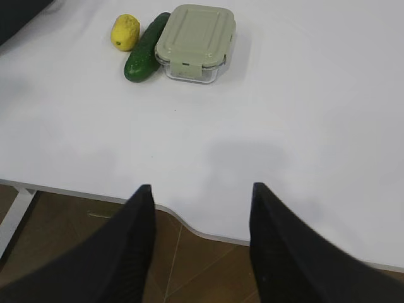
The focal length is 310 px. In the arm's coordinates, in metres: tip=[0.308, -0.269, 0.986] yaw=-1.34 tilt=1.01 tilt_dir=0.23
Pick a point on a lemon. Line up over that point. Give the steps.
Lemon: pixel (124, 31)
Spot straight below the gripper: (198, 291)
Error right in the image ≈ -0.114 m
Error up in the image ≈ 0.375 m
Image right, in the arm's axes = (cos(yaw), sin(yaw)) = (cos(-1.34), sin(-1.34)) = (0.229, -0.973)
Image up, in the arm's axes = (-sin(yaw), cos(yaw)) = (0.973, 0.229)
Move = error right * image right + error up * image up = -0.114 * (0.229, -0.973) + 0.375 * (0.973, 0.229) = (0.339, 0.197) m
Target = tip + move = (0.308, -0.269) + (0.339, 0.197) = (0.647, -0.072) m
Distance to move = sqrt(0.339^2 + 0.197^2) = 0.392 m
Lined up before the move (within 0.02 m)? 0.392 >= 0.02, so no
